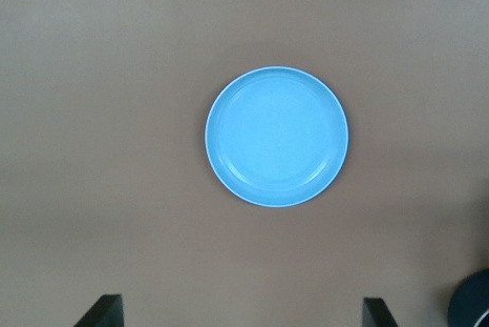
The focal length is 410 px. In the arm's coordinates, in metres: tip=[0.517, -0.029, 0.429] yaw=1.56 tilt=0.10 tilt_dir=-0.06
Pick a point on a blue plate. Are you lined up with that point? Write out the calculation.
Blue plate: at (277, 137)
Spot straight below the gripper: (264, 136)
Offset right in the picture ≈ 0.019 m
Offset up in the picture ≈ -0.001 m
Picture right, in the arm's axes = (cos(yaw), sin(yaw)) = (cos(1.56), sin(1.56)) = (0.011, 1.000)
Picture up, in the arm's axes = (-sin(yaw), cos(yaw)) = (-1.000, 0.011)
Move = offset right * picture right + offset up * picture up = 0.019 * (0.011, 1.000) + (-0.001) * (-1.000, 0.011) = (0.001, 0.019) m
New position = tip + move = (0.517, -0.029) + (0.001, 0.019) = (0.518, -0.010) m
Distance to move = sqrt(0.001^2 + 0.019^2) = 0.019 m
Lined up (within 0.02 m)? 0.019 < 0.02, so yes
